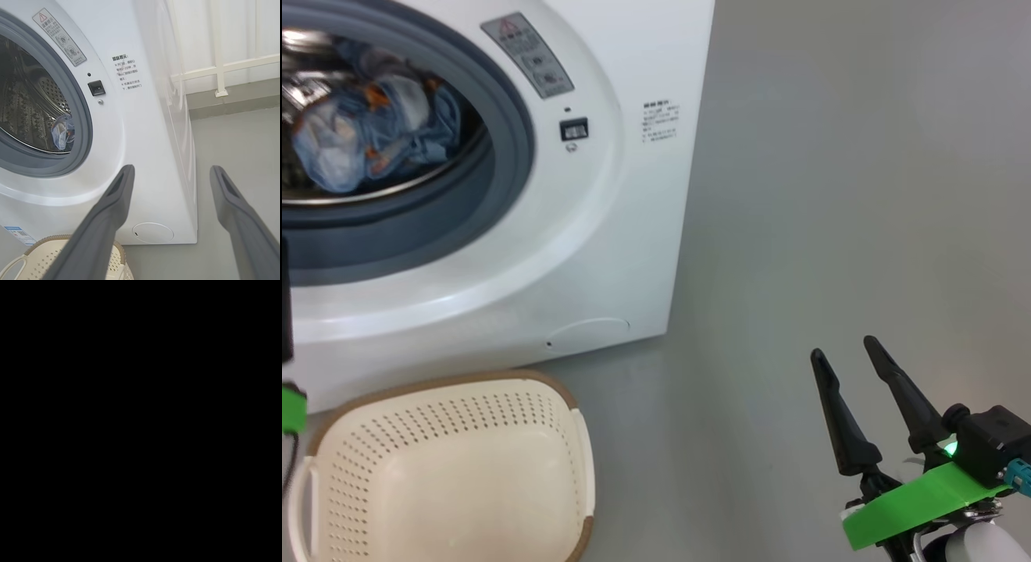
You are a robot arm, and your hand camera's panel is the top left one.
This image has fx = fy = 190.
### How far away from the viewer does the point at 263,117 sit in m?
roughly 0.774 m

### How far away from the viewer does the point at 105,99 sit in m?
roughly 0.304 m

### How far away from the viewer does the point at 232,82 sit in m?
roughly 0.969 m

